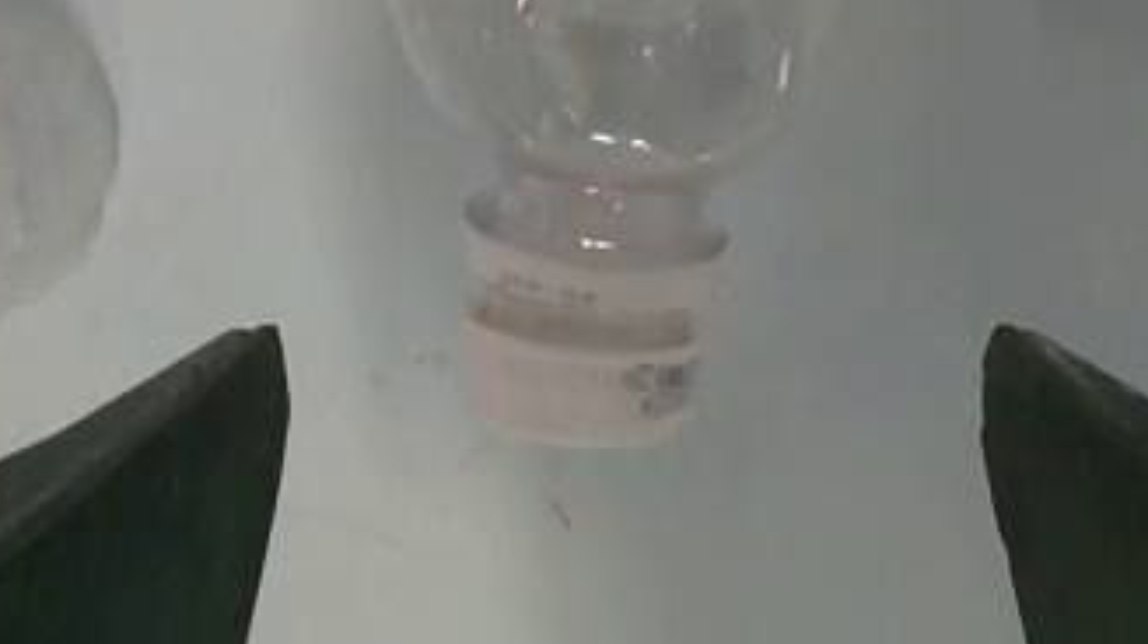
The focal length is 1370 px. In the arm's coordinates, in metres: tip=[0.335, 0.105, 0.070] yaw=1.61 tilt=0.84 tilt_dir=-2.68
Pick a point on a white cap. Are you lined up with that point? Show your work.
White cap: pixel (575, 351)
Spot straight below the gripper: (671, 337)
Offset right in the image: about -0.009 m
Offset up in the image: about -0.002 m
Image right, in the arm's axes = (cos(yaw), sin(yaw)) = (cos(1.61), sin(1.61)) = (-0.039, 0.999)
Image up, in the arm's axes = (-sin(yaw), cos(yaw)) = (-0.999, -0.039)
Move = offset right * image right + offset up * image up = -0.009 * (-0.039, 0.999) + (-0.002) * (-0.999, -0.039) = (0.002, -0.009) m
Goal = tip + move = (0.335, 0.105) + (0.002, -0.009) = (0.337, 0.096) m
Distance to move = sqrt(0.002^2 + (-0.009)^2) = 0.009 m
Lined up (within 0.02 m)? 0.009 < 0.02, so yes
